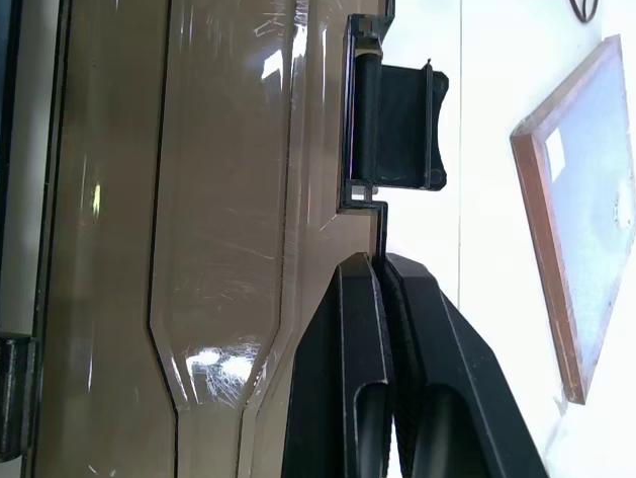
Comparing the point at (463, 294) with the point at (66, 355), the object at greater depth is the point at (463, 294).
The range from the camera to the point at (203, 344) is 122 mm.
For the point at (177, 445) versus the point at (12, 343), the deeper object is the point at (177, 445).
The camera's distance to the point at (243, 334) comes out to 130 mm.
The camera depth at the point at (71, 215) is 103 mm.
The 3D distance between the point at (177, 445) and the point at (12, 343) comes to 54 mm.
